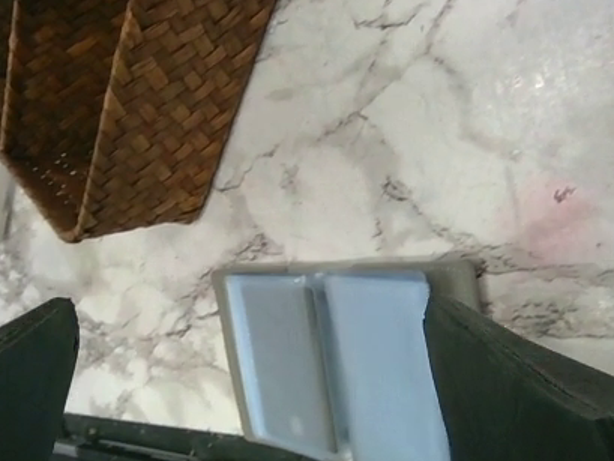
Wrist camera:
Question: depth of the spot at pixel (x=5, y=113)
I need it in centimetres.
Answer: 32.0

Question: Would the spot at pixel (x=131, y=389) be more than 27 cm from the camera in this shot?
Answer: yes

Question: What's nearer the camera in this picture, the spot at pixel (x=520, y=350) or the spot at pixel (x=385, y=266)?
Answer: spot at pixel (x=520, y=350)

